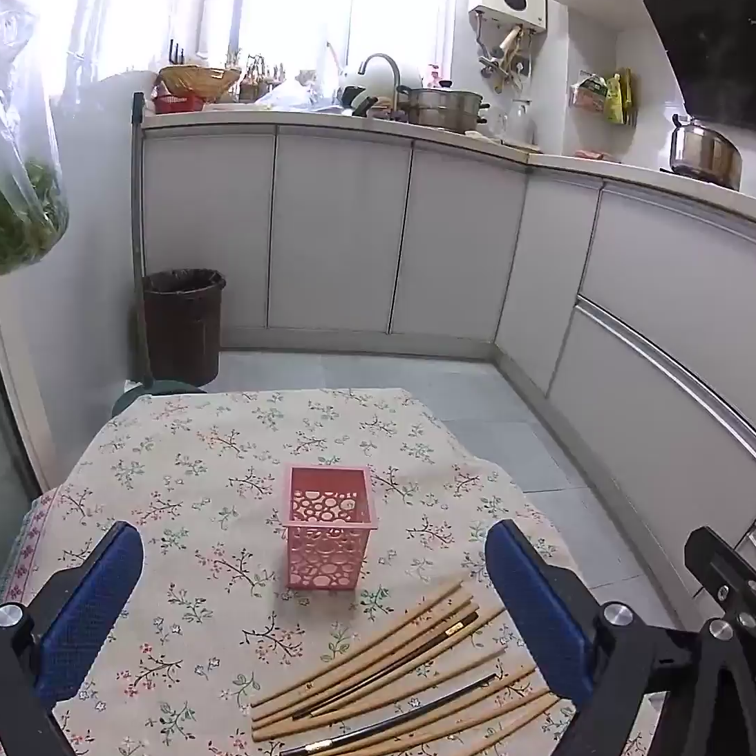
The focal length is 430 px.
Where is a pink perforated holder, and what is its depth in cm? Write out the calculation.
Position in the image: (334, 550)
Edges: (284, 527), (374, 528)
Size in the image = sqrt((374 - 284)^2 + (528 - 527)^2) = 90 px
True size ≈ 7.3 cm
Distance = focal length * true size / size in the image = 430 * 7.3 / 90 = 34.9 cm
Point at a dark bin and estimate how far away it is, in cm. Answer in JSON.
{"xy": [184, 298], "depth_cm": 102.4}
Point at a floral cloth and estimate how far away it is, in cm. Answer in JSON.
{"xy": [211, 631], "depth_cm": 33.6}
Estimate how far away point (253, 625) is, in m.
0.348
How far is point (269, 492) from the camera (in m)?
0.486
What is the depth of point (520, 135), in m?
1.365
